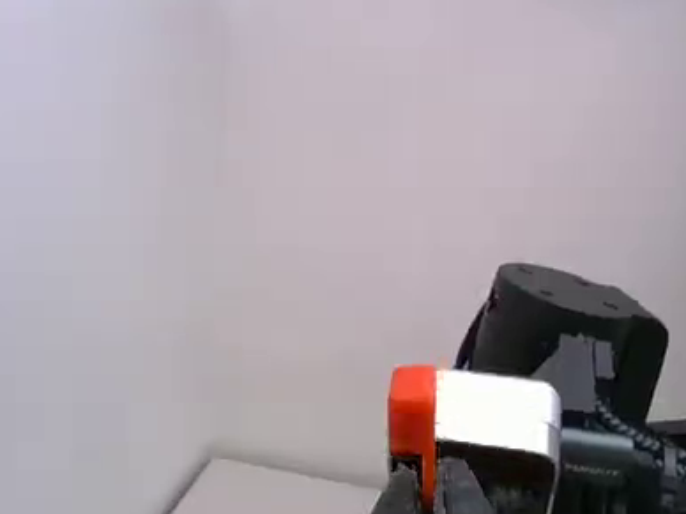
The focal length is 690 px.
Depth to the spot at (x=670, y=262), please. Round it.
around 88 cm

how about the spot at (x=179, y=239), is it farther than 60 cm from the camera
yes

Could you figure out which of the spot at (x=525, y=380) and the spot at (x=554, y=348) is farther away?
the spot at (x=554, y=348)

Checking: how far is the spot at (x=525, y=456) from my camera right now? Round it.
around 17 cm

Depth to the spot at (x=234, y=513), please. Round it.
around 99 cm

Need depth of the spot at (x=462, y=431) from the camera. Round it.
around 17 cm

How far would I have to move to get from the spot at (x=554, y=348) to the spot at (x=670, y=262) in a straight line? Round it.
around 72 cm

